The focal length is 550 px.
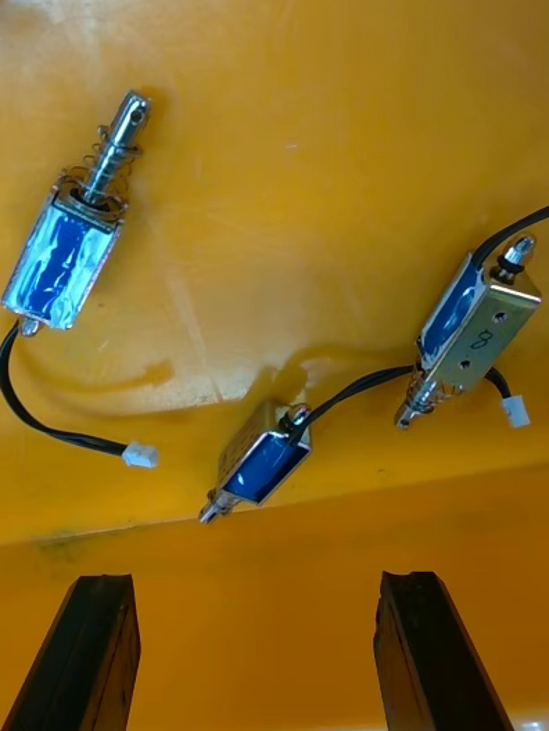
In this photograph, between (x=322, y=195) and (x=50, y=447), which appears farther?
(x=50, y=447)

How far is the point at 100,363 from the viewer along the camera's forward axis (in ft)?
0.485

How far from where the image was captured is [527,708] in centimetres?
13.5

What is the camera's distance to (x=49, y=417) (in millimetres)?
161

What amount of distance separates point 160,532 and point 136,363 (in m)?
0.074

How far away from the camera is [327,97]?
105 millimetres

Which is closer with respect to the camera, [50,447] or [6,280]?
[6,280]

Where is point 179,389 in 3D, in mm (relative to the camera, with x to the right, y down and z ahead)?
(-27, 7, 154)

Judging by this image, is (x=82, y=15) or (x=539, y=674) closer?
(x=82, y=15)

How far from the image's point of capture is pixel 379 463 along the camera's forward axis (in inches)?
6.92

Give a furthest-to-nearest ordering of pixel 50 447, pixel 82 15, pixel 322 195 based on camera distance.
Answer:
pixel 50 447, pixel 322 195, pixel 82 15

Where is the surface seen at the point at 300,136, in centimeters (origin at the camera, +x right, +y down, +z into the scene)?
(0.5, -4.7, 11.0)

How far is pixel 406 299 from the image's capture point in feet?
0.448

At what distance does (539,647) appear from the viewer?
14.3cm

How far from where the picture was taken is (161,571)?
18.3 centimetres

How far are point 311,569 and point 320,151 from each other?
124 millimetres

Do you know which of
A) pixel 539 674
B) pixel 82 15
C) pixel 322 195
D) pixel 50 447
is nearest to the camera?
pixel 82 15

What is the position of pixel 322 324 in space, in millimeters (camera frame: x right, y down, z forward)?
(12, -11, 141)

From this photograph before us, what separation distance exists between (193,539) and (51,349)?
0.274ft

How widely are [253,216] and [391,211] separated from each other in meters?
0.031

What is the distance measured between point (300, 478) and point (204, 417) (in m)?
0.040

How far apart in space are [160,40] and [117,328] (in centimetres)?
7.0

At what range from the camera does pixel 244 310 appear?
137mm
